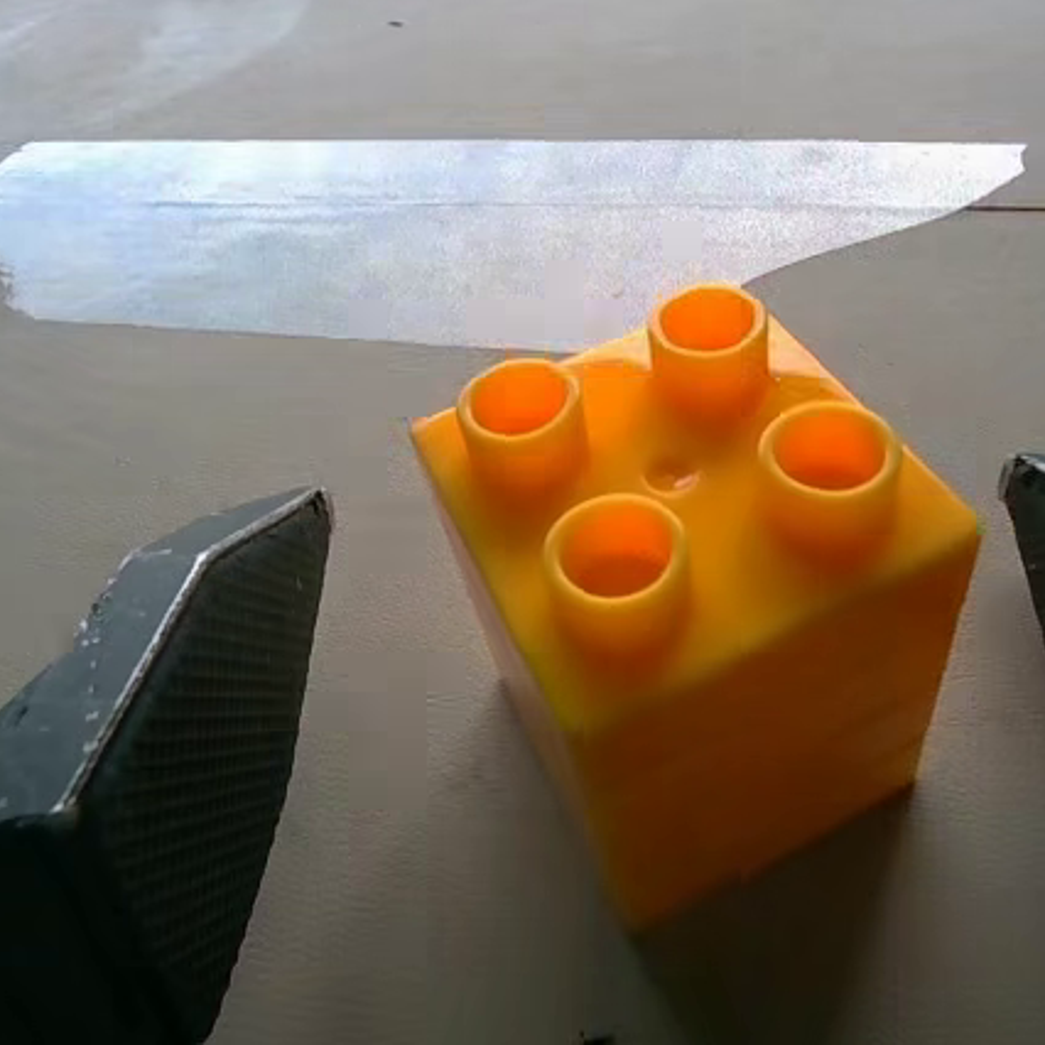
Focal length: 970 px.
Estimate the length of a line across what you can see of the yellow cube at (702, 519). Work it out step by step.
Real size ~ 5.0 cm
Opposite edges: (615, 338), (848, 820)
Size in pixels = sqrt((848 - 615)**2 + (820 - 338)**2) = 535 px
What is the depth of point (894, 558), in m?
0.07
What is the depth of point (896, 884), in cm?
8.9
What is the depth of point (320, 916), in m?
0.09
